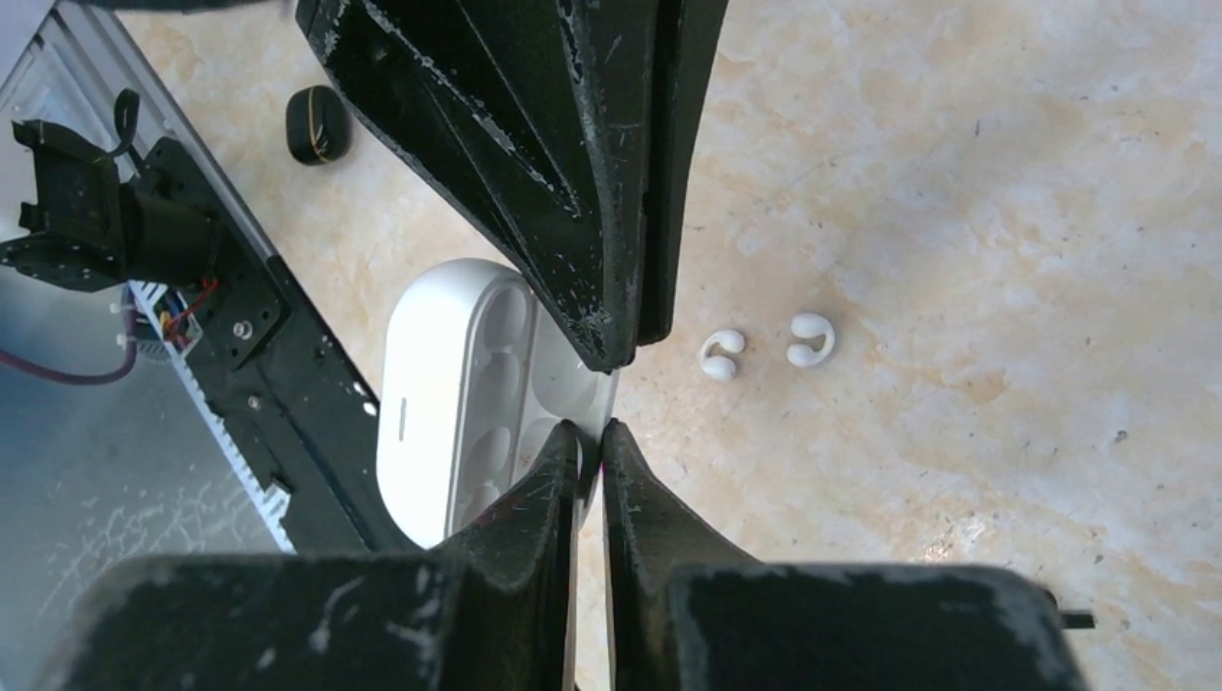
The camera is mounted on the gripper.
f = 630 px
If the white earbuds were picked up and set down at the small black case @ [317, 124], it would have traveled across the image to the left.
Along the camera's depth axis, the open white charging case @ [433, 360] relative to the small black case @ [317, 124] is closer.
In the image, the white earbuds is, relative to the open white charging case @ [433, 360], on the right.
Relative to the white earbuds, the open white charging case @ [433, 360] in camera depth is closer.
